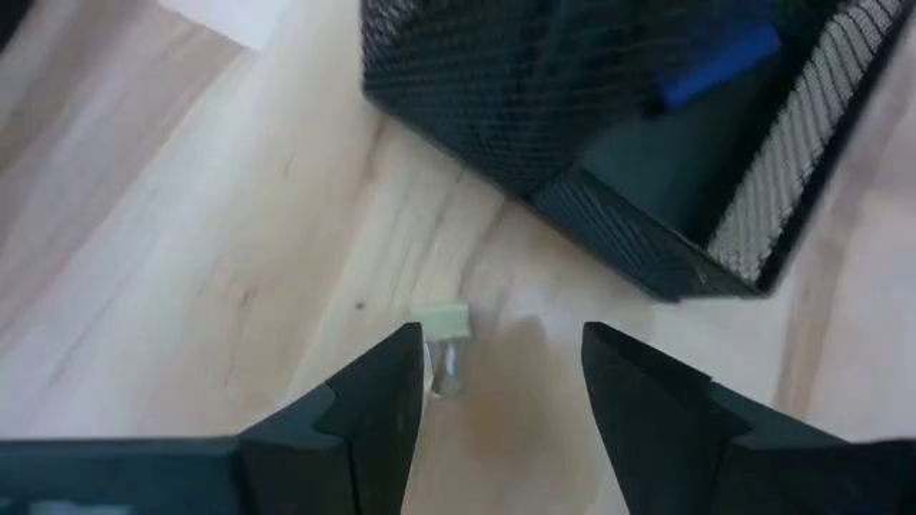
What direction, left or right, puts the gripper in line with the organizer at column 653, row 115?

Right, no doubt.

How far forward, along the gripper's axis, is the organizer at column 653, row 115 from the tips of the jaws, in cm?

4.7 centimetres.

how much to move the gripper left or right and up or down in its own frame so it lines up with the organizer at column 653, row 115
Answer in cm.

It's 4.6 centimetres right and 5.0 centimetres up.

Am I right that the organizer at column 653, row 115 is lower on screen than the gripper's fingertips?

No.

